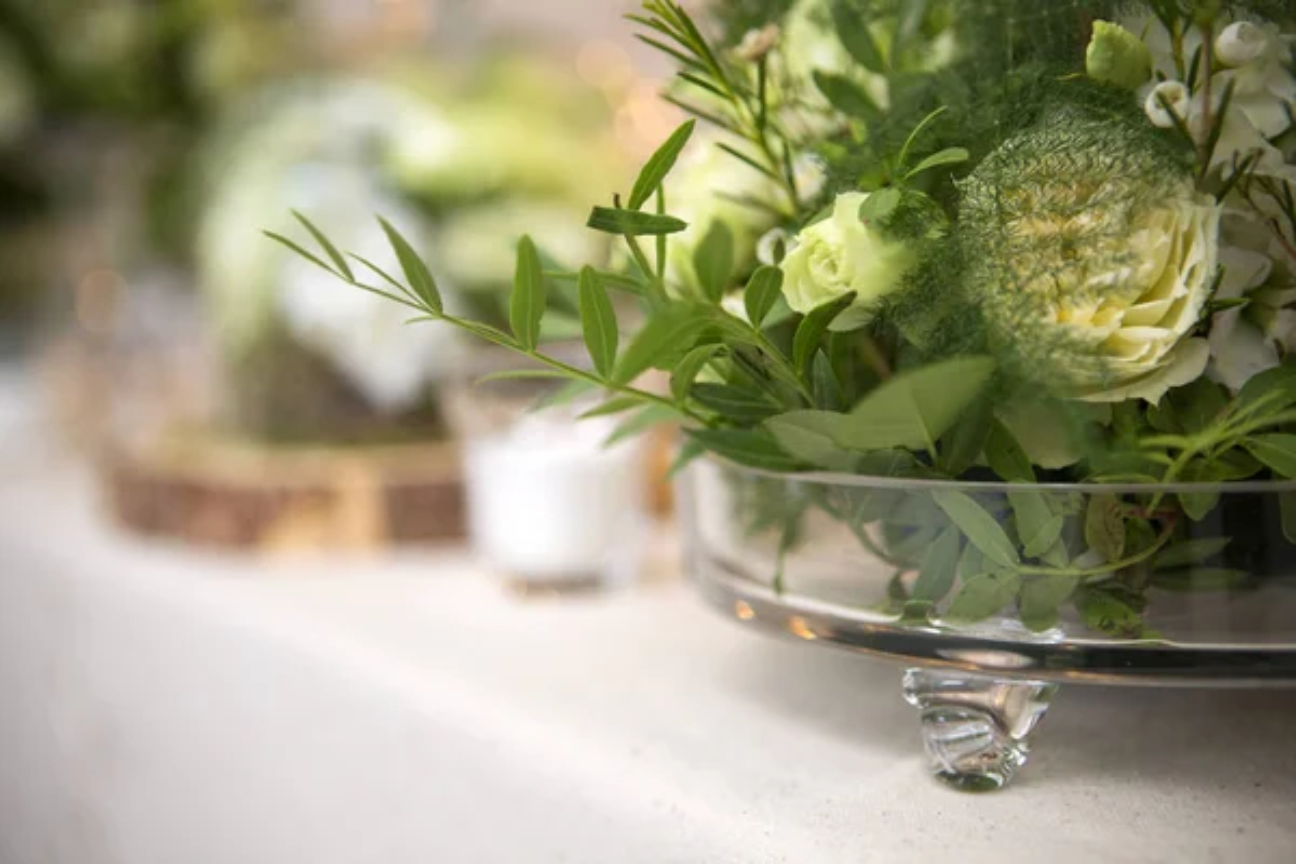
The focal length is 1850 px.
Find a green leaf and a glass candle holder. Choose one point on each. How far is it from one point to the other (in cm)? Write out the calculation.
Green leaf: at (916, 407), depth: about 44.7 cm
Glass candle holder: at (549, 484), depth: about 75.4 cm
Offset across the image: about 10.8 cm
Depth offset = 75.4 - 44.7 = 30.7 cm
Distance = sqrt(offset across the image^2 + depth offset^2) = sqrt(10.8^2 + 30.7^2) = 32.5 cm
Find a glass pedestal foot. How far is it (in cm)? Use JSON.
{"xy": [975, 724], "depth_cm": 50.8}
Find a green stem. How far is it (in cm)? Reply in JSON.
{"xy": [573, 370], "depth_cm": 48.7}
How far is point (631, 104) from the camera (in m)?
1.093
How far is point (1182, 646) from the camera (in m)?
0.473
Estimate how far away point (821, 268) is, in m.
0.478
